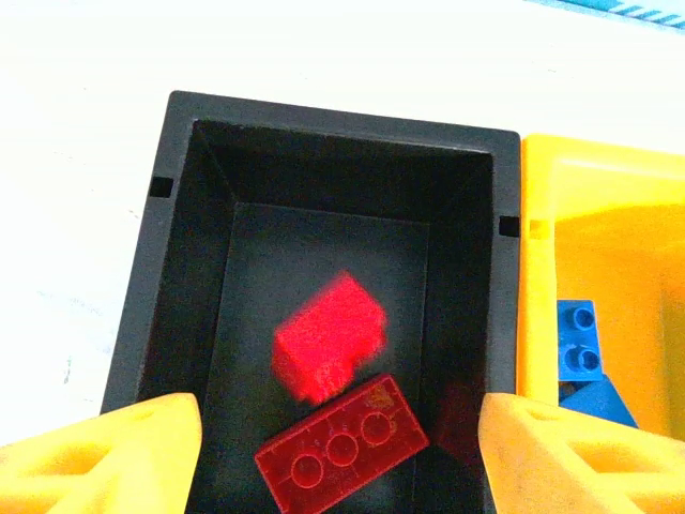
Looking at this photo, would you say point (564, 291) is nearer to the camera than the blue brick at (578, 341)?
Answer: No.
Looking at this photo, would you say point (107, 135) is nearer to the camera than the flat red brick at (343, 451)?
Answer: No.
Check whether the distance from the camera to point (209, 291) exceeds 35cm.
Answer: No.
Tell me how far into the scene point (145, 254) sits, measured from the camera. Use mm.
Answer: 128mm.
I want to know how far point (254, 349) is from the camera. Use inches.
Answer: 7.7in.
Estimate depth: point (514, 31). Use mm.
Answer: 247mm.
